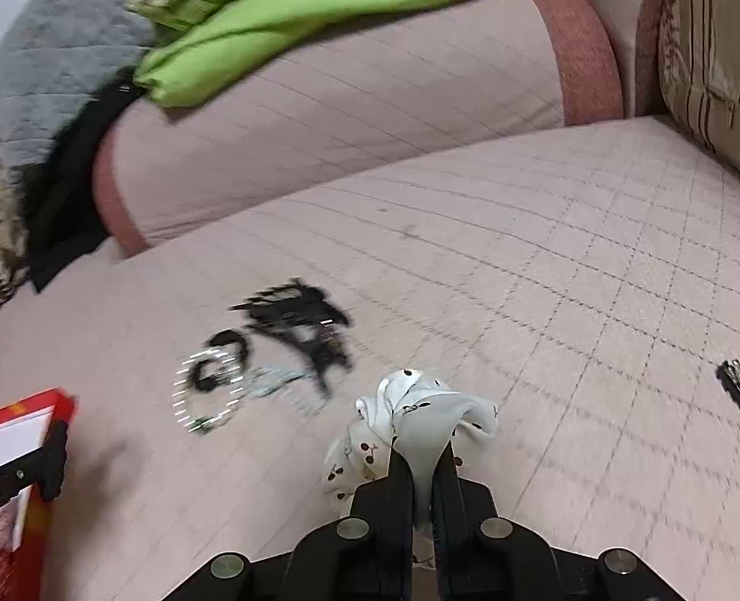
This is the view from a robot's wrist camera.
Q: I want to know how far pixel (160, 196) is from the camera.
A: 52.7 centimeters
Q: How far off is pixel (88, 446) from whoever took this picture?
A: 29.4 centimeters
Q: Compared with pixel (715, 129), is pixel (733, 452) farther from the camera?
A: no
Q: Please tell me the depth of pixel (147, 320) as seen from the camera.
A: 39.6 centimeters
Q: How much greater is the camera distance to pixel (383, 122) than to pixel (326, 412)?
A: 21.6 centimeters
